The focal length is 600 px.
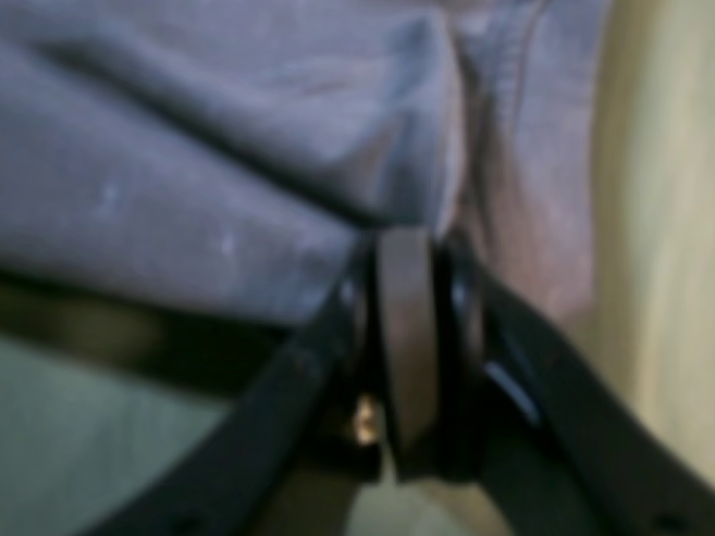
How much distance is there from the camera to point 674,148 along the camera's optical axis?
6.23 inches

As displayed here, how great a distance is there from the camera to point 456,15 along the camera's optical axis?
0.499 ft

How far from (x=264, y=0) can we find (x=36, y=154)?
69 millimetres

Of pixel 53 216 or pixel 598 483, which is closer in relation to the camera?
pixel 598 483

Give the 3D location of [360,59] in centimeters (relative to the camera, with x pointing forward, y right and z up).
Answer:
(15.3, 0.2, 5.1)

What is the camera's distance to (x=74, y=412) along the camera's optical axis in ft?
0.58

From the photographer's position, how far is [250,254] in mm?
146

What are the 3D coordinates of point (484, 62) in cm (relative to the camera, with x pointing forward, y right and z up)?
(14.9, 3.2, 5.0)

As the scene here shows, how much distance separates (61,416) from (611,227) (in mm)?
163

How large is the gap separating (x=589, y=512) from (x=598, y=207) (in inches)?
4.58

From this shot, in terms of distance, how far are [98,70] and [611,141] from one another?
0.443 ft

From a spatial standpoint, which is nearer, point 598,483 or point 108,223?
point 598,483

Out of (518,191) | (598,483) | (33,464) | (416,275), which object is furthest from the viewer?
(33,464)

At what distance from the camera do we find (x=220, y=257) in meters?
0.15

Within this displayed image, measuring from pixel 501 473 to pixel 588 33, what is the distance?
120mm

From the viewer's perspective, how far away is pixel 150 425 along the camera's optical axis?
0.549 feet

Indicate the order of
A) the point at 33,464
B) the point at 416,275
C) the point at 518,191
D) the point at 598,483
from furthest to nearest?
1. the point at 33,464
2. the point at 518,191
3. the point at 416,275
4. the point at 598,483

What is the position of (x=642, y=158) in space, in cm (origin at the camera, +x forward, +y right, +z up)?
(15.9, 7.9, 3.0)

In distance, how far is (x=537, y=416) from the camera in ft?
0.24

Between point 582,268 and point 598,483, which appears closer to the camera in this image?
point 598,483

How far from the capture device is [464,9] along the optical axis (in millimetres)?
153

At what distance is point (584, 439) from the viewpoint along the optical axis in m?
0.07
